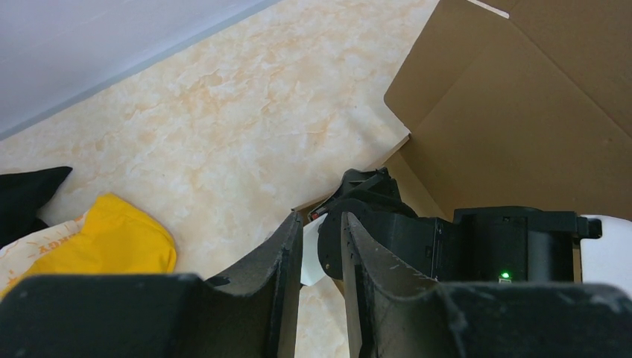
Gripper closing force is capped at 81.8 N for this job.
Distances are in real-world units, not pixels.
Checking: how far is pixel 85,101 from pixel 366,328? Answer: 24.2 inches
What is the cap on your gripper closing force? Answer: My gripper closing force is capped at 81.8 N.
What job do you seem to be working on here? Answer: Apparently handling a cardboard box
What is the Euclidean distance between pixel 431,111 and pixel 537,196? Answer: 5.6 inches
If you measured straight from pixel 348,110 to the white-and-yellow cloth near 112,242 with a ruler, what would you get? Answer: 15.0 inches
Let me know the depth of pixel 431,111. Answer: 14.7 inches
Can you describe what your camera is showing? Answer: Beyond my dark gripper fingers, I see a black and white robot arm reaching by an open cardboard box on a pale marbled surface, with yellow, black and patterned white fabric at the left.
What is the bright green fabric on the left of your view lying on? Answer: The bright fabric on the left is yellow, not green, and it lies on a pale marbled surface.
